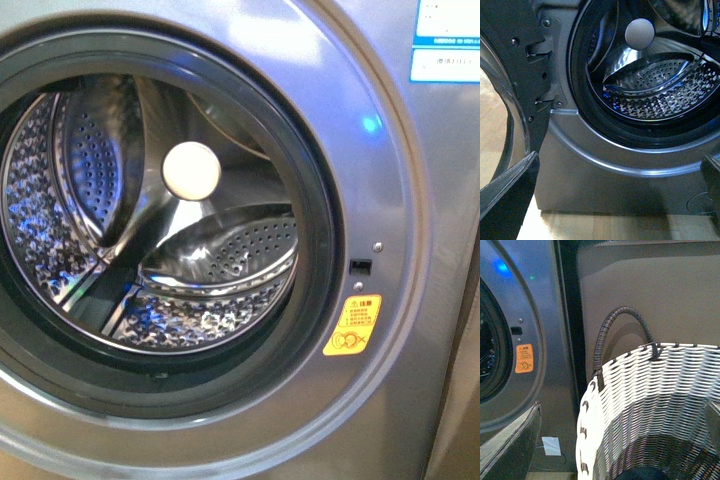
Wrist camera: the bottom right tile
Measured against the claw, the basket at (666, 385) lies right.
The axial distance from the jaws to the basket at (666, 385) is 0.255 m.
